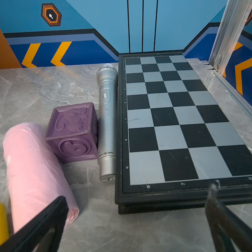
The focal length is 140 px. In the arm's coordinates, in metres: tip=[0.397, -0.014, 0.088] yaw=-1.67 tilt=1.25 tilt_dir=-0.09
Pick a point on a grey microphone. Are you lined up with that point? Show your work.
Grey microphone: at (106, 118)
Going straight down, the gripper lands at: (137, 230)
Offset right in the picture ≈ -0.046 m
Offset up in the picture ≈ 0.126 m
Picture right, in the arm's axes = (cos(yaw), sin(yaw)) = (cos(-1.67), sin(-1.67)) = (-0.099, -0.995)
Picture up, in the arm's axes = (-sin(yaw), cos(yaw)) = (0.995, -0.099)
Move = offset right × picture right + offset up × picture up = -0.046 × (-0.099, -0.995) + 0.126 × (0.995, -0.099) = (0.130, 0.033) m
Target = tip + move = (0.397, -0.014) + (0.130, 0.033) = (0.527, 0.019) m
Distance to move = √(0.130² + 0.033²) = 0.134 m
Lined up (within 0.02 m)? 0.134 ≥ 0.02, so no
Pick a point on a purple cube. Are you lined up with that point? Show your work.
Purple cube: at (74, 133)
Going straight down, the gripper lands at: (137, 230)
Offset right in the picture ≈ -0.075 m
Offset up in the picture ≈ 0.082 m
Picture right, in the arm's axes = (cos(yaw), sin(yaw)) = (cos(-1.67), sin(-1.67)) = (-0.099, -0.995)
Picture up, in the arm's axes = (-sin(yaw), cos(yaw)) = (0.995, -0.099)
Move = offset right × picture right + offset up × picture up = -0.075 × (-0.099, -0.995) + 0.082 × (0.995, -0.099) = (0.089, 0.067) m
Target = tip + move = (0.397, -0.014) + (0.089, 0.067) = (0.486, 0.053) m
Distance to move = √(0.089² + 0.067²) = 0.111 m
Lined up (within 0.02 m)? 0.111 ≥ 0.02, so no
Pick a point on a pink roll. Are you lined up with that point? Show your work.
Pink roll: at (34, 165)
Going straight down, the gripper lands at: (137, 230)
Offset right in the picture ≈ -0.110 m
Offset up in the picture ≈ 0.045 m
Picture right, in the arm's axes = (cos(yaw), sin(yaw)) = (cos(-1.67), sin(-1.67)) = (-0.099, -0.995)
Picture up, in the arm's axes = (-sin(yaw), cos(yaw)) = (0.995, -0.099)
Move = offset right × picture right + offset up × picture up = -0.110 × (-0.099, -0.995) + 0.045 × (0.995, -0.099) = (0.056, 0.105) m
Target = tip + move = (0.397, -0.014) + (0.056, 0.105) = (0.453, 0.091) m
Distance to move = √(0.056² + 0.105²) = 0.119 m
Lined up (within 0.02 m)? 0.119 ≥ 0.02, so no
